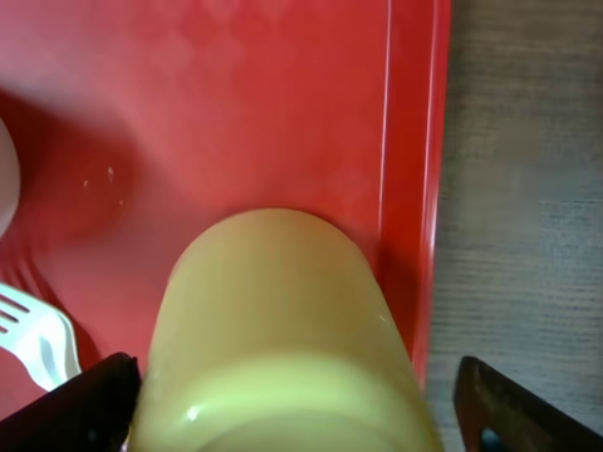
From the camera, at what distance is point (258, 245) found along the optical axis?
116mm

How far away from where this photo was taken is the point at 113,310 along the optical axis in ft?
0.504

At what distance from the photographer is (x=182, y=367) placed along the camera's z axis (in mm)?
77

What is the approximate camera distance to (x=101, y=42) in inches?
5.54

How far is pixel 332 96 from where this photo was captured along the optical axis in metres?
0.142

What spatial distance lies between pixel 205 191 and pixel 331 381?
0.095 meters

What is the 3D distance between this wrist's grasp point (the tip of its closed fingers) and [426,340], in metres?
0.078

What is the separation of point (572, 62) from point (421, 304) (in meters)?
0.101

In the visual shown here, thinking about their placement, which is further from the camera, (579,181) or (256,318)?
(579,181)

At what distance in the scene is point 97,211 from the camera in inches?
5.85

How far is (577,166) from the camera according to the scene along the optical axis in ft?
0.486

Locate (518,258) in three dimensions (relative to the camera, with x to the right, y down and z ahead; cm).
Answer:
(8.1, 1.2, 15.3)

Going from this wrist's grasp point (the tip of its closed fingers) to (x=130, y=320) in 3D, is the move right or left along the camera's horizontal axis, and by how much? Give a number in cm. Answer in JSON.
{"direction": "left", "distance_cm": 6.3}

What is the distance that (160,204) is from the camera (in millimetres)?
148

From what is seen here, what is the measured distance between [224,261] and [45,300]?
0.292ft

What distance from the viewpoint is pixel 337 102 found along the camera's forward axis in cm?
14.3

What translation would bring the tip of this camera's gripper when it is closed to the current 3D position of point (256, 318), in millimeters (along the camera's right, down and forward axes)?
(-7, -16, -12)

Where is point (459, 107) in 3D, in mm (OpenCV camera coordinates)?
(56, -42, 146)

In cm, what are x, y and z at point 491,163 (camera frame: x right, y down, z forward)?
(6.9, -2.3, 14.8)

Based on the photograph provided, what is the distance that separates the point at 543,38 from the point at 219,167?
0.402ft

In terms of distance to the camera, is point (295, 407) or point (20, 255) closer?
point (295, 407)

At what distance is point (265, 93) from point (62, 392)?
0.109m

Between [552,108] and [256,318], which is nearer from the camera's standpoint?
[256,318]

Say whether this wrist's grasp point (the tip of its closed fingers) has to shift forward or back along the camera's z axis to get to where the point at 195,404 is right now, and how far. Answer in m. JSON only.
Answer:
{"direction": "back", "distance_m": 0.026}

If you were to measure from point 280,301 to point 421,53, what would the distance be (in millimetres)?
100
